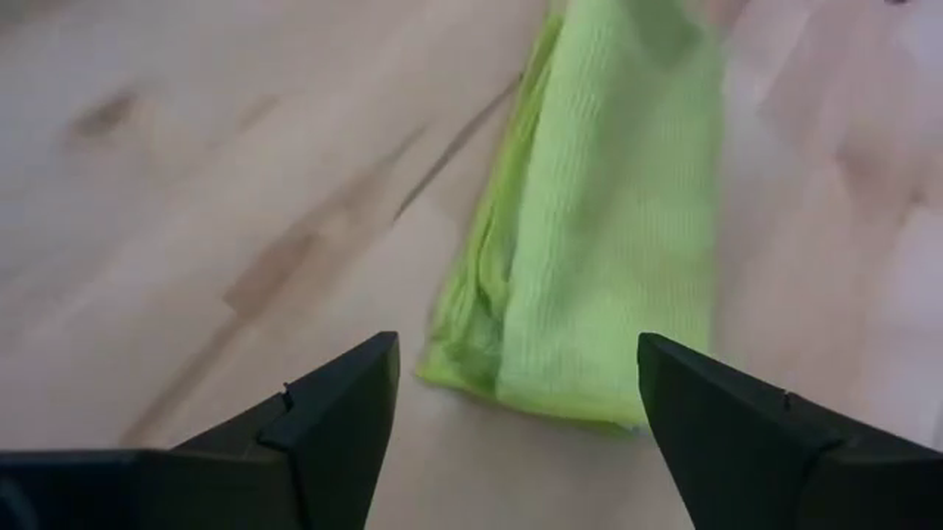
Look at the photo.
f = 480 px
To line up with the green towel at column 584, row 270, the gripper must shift right.
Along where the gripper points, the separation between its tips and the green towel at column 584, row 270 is three centimetres.
